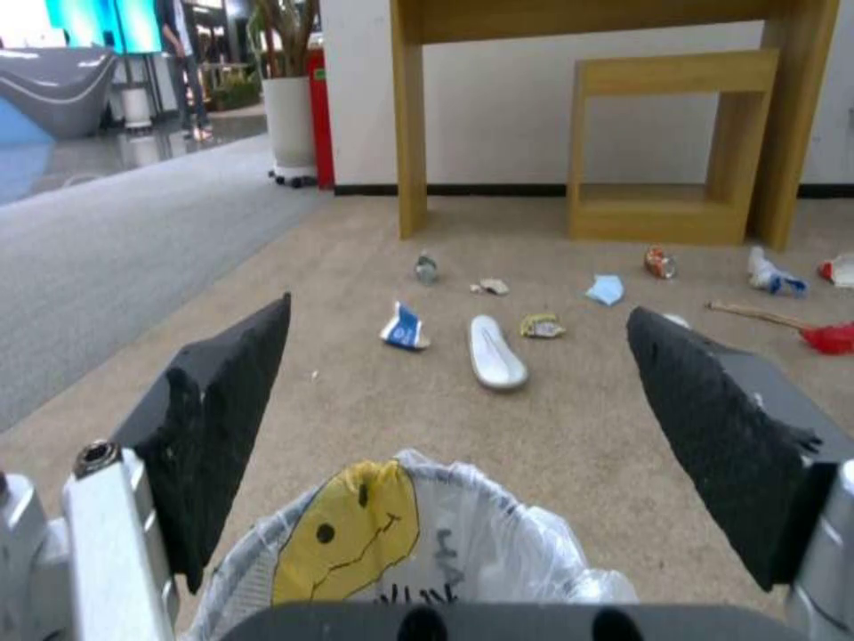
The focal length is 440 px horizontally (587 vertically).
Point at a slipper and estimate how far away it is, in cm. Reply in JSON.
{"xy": [499, 370], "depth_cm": 92.9}
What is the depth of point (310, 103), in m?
2.53
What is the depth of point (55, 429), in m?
0.90
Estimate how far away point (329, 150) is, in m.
2.48
